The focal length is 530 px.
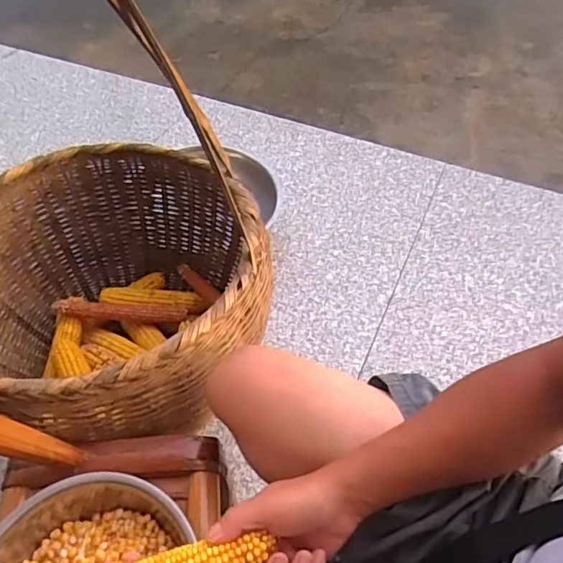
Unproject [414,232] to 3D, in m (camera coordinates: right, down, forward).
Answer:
(0.329, -0.123, 1.312)

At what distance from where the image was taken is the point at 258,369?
59.1 cm

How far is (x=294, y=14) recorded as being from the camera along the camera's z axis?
235.1cm

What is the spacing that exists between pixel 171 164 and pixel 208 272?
24.2cm

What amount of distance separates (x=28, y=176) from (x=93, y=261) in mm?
252

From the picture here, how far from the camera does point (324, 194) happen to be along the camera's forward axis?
1.406 meters

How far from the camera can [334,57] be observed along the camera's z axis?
2120 millimetres

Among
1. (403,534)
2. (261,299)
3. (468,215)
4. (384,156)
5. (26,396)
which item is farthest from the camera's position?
(384,156)

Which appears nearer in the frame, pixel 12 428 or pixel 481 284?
pixel 12 428

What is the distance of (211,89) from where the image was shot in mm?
1922

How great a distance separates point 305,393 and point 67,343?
1.902 feet

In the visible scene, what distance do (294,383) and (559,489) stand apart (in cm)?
25.8

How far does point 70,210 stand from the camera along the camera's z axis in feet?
3.451

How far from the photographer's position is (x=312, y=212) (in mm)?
1364

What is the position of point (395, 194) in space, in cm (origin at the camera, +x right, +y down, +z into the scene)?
(30.2, -23.1, 140.1)

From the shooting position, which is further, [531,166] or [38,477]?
[531,166]

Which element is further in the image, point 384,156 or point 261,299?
point 384,156

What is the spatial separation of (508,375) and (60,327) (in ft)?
2.667

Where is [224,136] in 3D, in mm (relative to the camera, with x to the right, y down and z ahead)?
(-173, -440, 1578)

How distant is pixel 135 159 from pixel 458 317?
29.27 inches

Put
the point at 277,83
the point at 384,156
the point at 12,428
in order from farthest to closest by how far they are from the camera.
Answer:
the point at 277,83 → the point at 384,156 → the point at 12,428

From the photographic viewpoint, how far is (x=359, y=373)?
42.34 inches

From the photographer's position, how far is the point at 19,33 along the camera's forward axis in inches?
79.60
